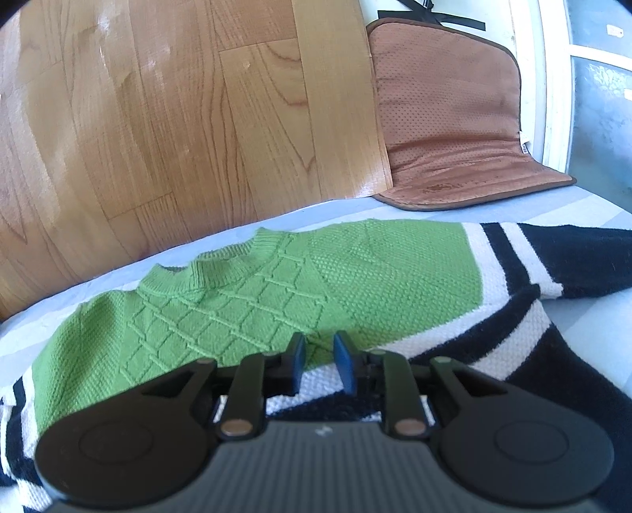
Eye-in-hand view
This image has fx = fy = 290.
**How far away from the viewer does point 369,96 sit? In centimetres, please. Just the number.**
31.4

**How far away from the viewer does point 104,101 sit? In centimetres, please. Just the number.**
21.3

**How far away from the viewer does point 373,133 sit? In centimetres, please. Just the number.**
33.8

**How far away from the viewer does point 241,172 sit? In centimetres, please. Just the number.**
31.0

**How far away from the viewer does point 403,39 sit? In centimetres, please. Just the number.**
28.5

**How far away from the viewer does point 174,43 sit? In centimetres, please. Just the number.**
21.6

